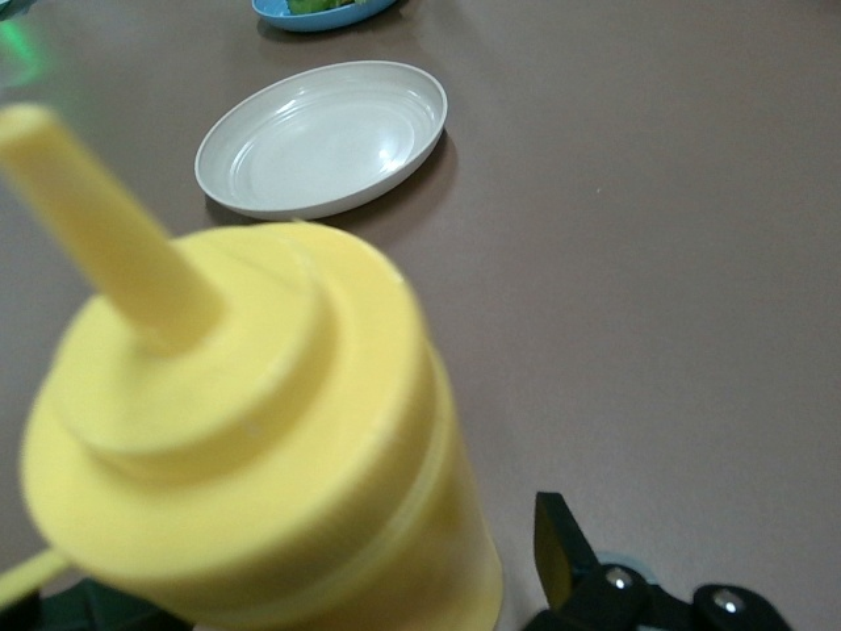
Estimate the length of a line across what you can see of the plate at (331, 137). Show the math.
Physical size ≈ 19.4 cm
Edges: (199, 183), (446, 100)
Apparent size = √((446 − 199)² + (183 − 100)²) = 261 px
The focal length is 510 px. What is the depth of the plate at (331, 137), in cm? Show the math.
Depth = focal length × physical size ÷ apparent size = 510 × 19.4 ÷ 261 = 37.9 cm
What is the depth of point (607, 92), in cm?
38.3
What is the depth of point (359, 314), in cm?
7.8
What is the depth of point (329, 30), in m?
0.56
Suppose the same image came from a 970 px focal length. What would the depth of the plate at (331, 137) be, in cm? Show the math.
Depth = focal length × physical size ÷ apparent size = 970 × 19.4 ÷ 261 = 72.1 cm
